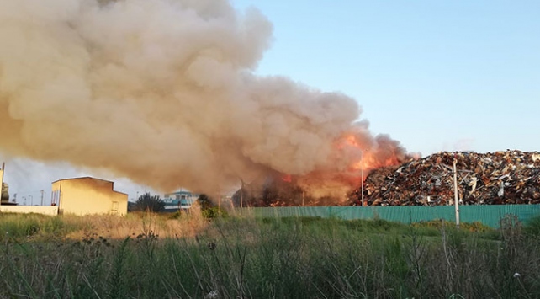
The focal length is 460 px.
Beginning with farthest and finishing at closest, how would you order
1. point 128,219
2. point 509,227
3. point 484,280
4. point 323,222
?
1. point 128,219
2. point 323,222
3. point 509,227
4. point 484,280

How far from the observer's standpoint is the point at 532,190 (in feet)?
96.2

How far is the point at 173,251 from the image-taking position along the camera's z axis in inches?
167

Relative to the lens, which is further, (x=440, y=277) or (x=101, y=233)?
(x=101, y=233)

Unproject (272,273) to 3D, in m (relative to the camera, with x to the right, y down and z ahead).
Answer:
(0.02, 0.98, 3.64)

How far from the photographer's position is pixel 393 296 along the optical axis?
3.27 metres

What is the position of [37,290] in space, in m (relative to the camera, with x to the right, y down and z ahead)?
(-1.70, 1.03, 3.37)

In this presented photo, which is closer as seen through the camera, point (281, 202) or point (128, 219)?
point (128, 219)

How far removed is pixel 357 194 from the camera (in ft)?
121

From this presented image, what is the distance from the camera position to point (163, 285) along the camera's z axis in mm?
3469

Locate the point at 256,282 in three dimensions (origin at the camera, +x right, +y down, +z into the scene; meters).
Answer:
(-0.11, 1.01, 3.49)

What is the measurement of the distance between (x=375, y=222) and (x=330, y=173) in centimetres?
2139

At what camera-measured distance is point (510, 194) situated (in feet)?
100

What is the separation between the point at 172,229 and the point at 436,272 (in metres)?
5.72

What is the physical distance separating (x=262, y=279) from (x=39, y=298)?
4.83 ft

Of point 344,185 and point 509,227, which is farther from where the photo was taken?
point 344,185

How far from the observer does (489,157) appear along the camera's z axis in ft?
121

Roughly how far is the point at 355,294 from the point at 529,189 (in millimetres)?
31121

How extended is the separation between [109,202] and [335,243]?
32337 millimetres

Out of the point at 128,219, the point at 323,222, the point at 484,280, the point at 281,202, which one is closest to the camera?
the point at 484,280

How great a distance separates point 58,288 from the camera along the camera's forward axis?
296 centimetres

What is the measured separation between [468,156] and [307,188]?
1344 centimetres

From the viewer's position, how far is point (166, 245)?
539 centimetres
